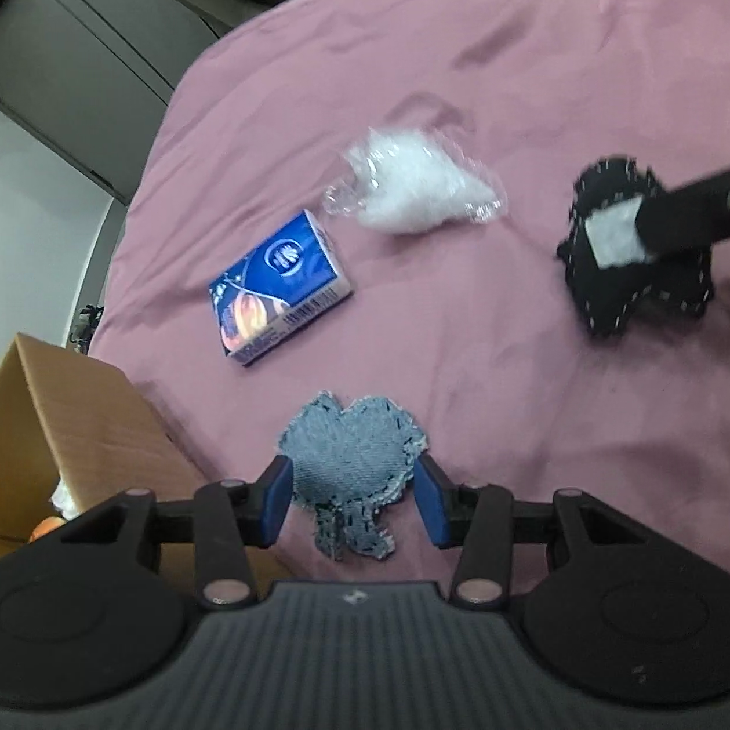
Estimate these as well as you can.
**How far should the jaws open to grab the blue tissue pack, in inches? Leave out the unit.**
2.8

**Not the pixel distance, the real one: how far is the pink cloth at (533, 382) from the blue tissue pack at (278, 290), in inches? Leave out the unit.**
4.9

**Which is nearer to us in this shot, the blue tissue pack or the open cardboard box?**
open cardboard box

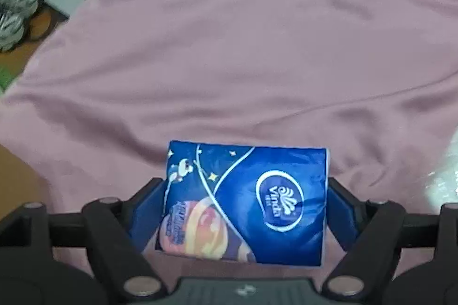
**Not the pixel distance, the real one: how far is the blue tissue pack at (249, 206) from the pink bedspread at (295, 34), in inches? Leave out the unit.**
8.2

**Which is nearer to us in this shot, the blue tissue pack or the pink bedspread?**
blue tissue pack

